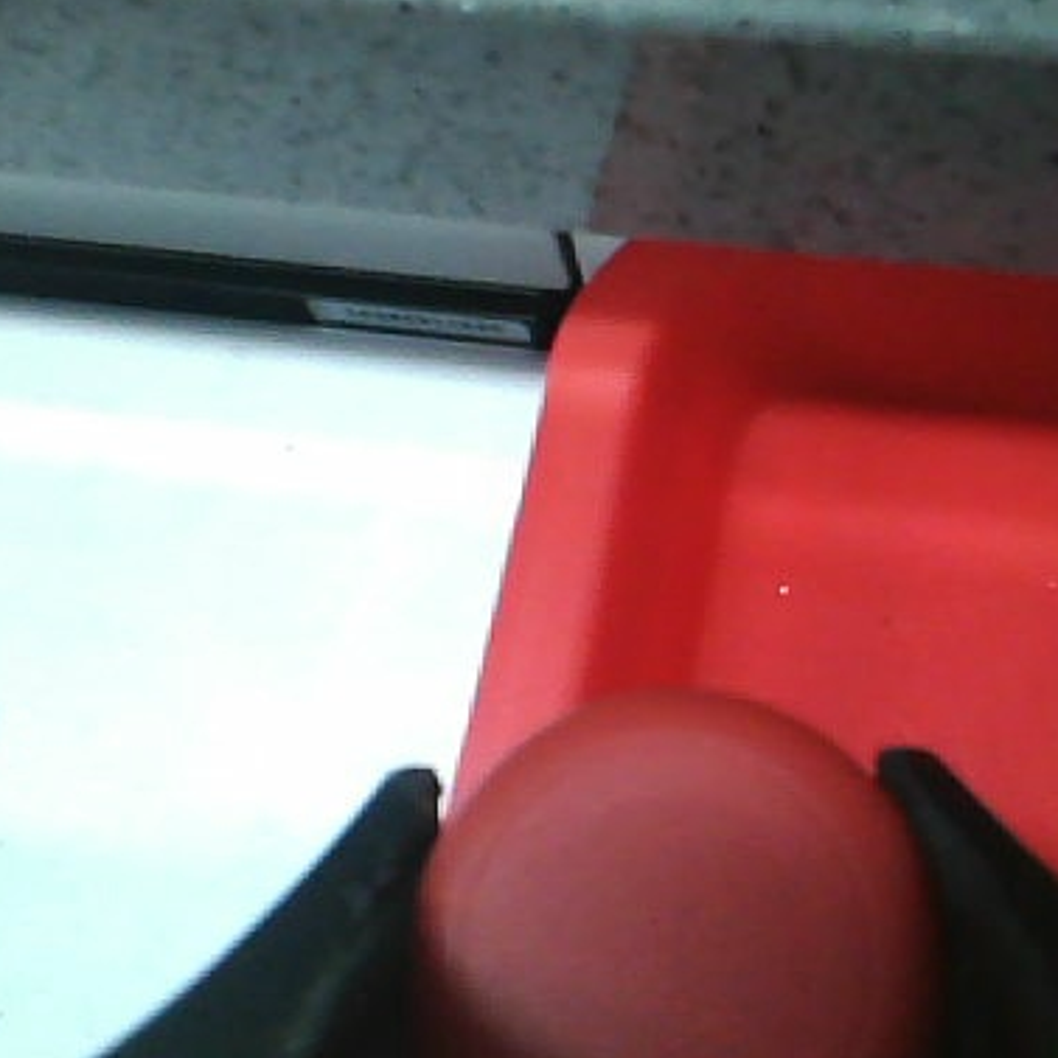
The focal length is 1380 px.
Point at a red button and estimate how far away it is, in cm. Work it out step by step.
Location: (672, 947)
Edges: (425, 944), (935, 944)
Span in the image = 935 - 425 = 510 px
Real span: about 3.3 cm
Depth = focal length * real span / span in the image = 1380 * 3.3 / 510 = 8.9 cm
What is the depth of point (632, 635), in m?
0.183
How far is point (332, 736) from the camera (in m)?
0.205
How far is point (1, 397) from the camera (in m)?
0.233
